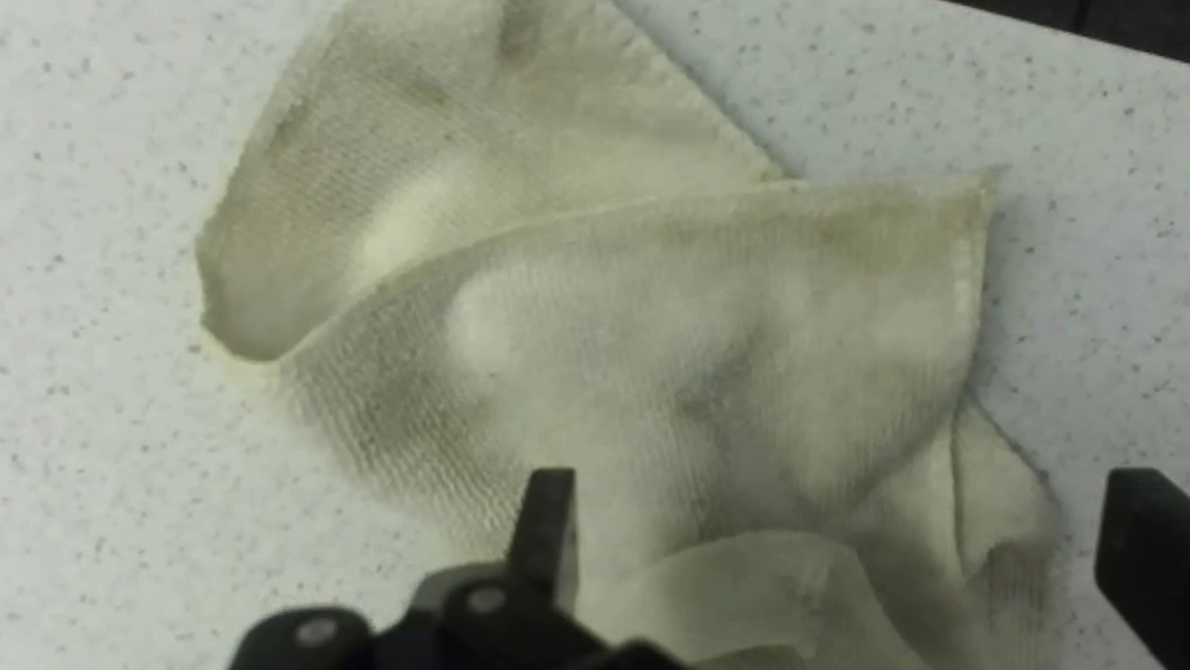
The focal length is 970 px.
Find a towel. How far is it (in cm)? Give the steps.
Pixel: (642, 348)
Endpoints: (263, 108), (1055, 559)
Span in pixels = sqrt((1055 - 263)**2 + (559 - 108)**2) = 911 px
Actual span ~ 21.0 cm
Distance from the camera = focal length * actual span / span in pixels = 970 * 21.0 / 911 = 22.4 cm
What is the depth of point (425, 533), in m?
0.24
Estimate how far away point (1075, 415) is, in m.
0.24
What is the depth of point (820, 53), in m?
0.21
